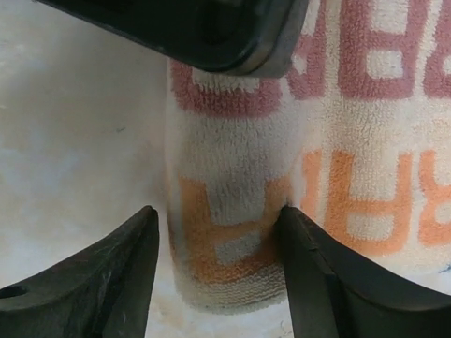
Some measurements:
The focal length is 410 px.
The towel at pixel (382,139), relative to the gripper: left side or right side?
right

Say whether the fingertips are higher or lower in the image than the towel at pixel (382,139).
lower

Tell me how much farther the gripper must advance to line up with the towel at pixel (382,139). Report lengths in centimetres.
2.3

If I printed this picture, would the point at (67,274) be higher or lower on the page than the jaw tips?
lower

